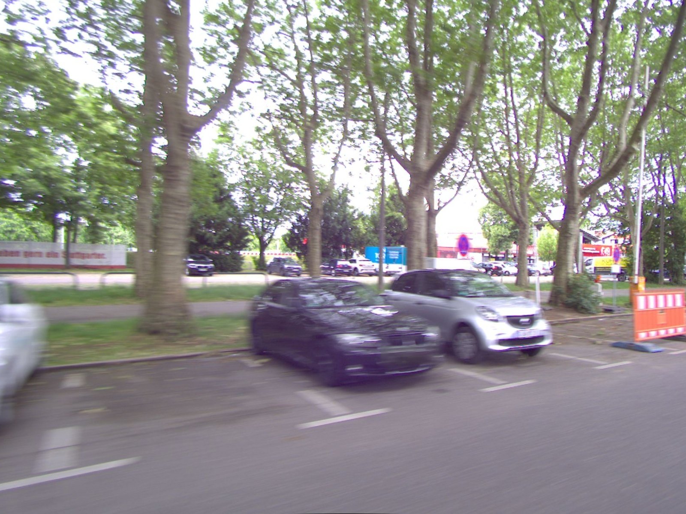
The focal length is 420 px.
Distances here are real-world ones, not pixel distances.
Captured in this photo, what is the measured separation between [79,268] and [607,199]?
1702 inches

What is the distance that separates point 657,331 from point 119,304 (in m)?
14.3

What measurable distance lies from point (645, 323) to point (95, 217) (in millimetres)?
36575

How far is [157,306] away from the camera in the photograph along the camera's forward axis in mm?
8839

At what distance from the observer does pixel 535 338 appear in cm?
695

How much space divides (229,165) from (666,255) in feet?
123

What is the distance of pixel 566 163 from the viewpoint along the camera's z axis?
48.8 feet

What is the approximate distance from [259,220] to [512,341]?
33.3 metres

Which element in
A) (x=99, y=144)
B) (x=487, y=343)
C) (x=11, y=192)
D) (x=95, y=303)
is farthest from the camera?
(x=11, y=192)

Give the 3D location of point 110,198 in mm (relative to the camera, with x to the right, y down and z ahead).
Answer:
(-17629, -4315, 32336)

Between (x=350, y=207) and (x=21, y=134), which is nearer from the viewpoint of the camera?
(x=21, y=134)

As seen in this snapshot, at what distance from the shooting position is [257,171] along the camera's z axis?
3691cm

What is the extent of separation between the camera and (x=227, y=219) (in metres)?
35.5

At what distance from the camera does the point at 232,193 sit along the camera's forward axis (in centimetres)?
4004

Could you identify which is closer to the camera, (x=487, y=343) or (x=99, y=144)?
(x=487, y=343)

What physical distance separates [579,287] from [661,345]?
26.0 ft

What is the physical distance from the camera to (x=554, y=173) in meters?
34.4

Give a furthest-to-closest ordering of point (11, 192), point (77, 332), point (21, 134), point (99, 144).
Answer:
point (11, 192)
point (21, 134)
point (99, 144)
point (77, 332)

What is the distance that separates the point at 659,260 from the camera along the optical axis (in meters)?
34.3

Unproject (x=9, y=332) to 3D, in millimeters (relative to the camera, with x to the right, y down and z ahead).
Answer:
(-3611, 785, 4619)

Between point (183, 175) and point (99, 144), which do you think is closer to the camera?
point (183, 175)

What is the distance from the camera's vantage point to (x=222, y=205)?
1402 inches

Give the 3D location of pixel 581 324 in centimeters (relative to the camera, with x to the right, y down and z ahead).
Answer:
(662, 180, 1160)
